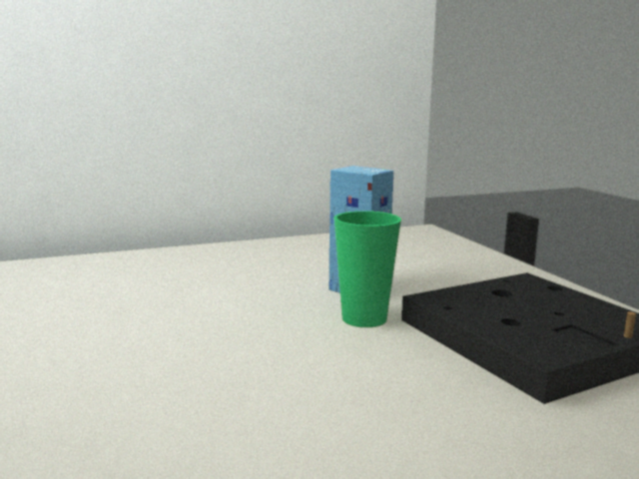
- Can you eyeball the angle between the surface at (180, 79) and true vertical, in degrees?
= 0
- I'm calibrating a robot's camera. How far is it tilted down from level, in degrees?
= 15
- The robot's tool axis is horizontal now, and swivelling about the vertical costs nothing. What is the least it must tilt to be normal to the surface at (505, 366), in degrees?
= 0
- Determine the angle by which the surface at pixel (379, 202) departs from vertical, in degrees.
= 0
